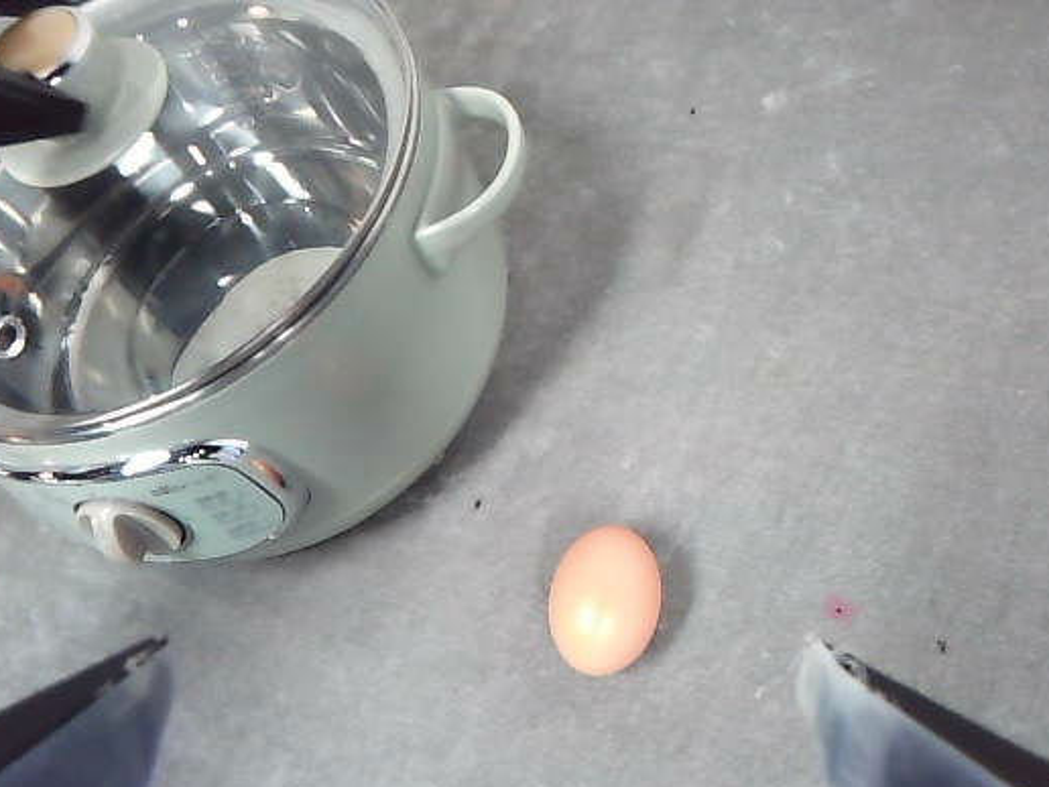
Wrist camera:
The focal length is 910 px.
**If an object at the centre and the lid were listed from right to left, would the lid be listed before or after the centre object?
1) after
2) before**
1

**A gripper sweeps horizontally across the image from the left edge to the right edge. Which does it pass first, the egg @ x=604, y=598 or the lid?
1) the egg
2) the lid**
2

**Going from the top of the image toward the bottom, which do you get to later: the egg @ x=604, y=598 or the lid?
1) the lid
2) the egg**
2

